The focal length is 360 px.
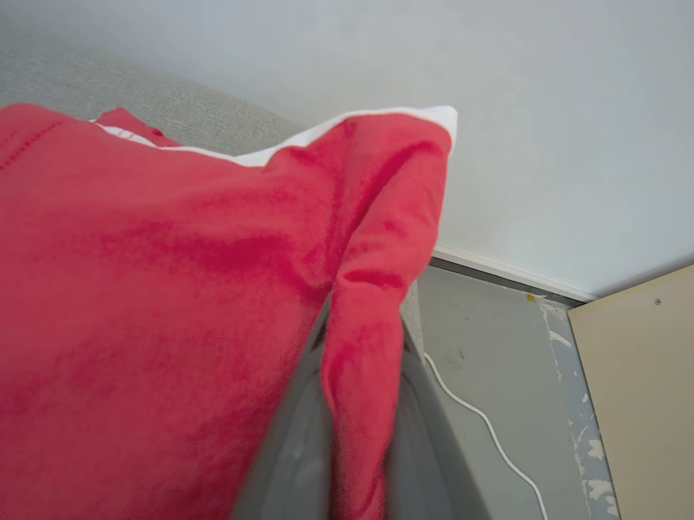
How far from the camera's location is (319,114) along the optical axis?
44.4 cm

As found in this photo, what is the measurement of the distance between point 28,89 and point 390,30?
303 mm

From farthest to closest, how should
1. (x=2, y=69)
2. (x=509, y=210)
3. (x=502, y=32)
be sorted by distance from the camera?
(x=509, y=210) > (x=502, y=32) > (x=2, y=69)

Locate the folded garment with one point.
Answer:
[125,325]

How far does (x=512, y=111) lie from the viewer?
0.426 metres

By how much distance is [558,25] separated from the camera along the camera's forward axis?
0.346 meters

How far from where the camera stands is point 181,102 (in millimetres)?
266

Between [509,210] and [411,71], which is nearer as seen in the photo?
[411,71]

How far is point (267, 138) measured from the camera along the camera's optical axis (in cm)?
29.6

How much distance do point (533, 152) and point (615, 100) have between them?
103 mm

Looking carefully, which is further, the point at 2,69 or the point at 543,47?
the point at 543,47

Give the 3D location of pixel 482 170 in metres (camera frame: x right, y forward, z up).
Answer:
(0.193, 0.501, 0.127)

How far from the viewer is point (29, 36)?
233mm

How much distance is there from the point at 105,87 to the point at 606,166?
0.568 metres

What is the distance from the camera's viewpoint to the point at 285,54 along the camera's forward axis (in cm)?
39.1

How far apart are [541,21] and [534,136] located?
13.7cm

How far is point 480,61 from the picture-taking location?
0.382 m

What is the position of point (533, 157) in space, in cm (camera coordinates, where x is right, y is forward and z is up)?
(25.5, 47.6, 14.0)
